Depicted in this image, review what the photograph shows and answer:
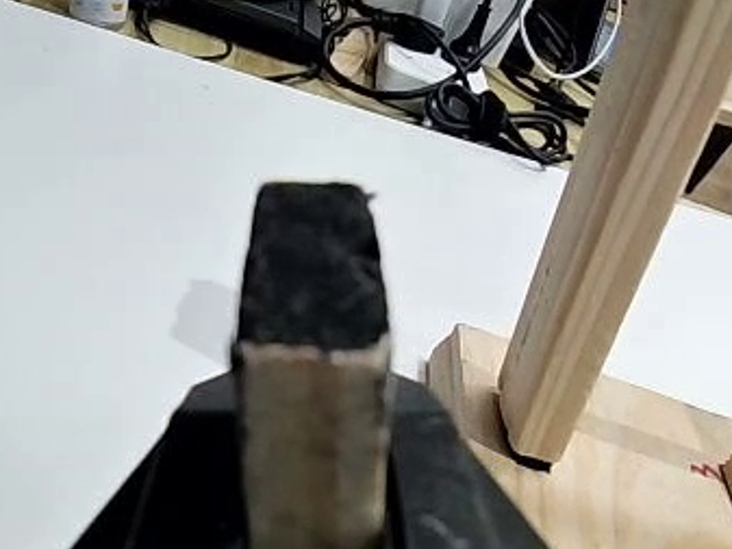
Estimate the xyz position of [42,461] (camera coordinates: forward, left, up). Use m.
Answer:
(0.182, 0.096, -0.055)

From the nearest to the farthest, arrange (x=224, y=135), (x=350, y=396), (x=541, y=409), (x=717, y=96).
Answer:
(x=350, y=396) → (x=717, y=96) → (x=541, y=409) → (x=224, y=135)

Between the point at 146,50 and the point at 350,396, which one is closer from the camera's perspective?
the point at 350,396

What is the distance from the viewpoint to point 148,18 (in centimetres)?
50.1

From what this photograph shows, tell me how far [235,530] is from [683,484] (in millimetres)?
227

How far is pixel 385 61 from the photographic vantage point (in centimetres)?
53.8

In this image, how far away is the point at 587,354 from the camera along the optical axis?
195mm

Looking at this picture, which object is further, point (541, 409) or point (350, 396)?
point (541, 409)

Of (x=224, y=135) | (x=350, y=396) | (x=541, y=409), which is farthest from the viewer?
(x=224, y=135)

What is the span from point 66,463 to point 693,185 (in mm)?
192

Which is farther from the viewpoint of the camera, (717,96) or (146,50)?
(146,50)

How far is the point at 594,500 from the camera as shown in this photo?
216 millimetres

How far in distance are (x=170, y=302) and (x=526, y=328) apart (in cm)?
13.6

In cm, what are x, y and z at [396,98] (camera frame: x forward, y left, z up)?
(52.1, -2.1, 13.0)

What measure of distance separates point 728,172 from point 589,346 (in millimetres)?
56

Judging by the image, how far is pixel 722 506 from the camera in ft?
0.781

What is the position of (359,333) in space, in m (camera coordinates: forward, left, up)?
(0.056, 0.001, -0.005)

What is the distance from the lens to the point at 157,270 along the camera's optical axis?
26.9cm

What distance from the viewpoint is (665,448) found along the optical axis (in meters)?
0.254

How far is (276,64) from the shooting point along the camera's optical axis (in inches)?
20.47

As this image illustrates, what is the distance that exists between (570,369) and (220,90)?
1.013ft

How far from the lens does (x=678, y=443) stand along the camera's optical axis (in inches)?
10.22

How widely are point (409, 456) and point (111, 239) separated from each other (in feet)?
0.778
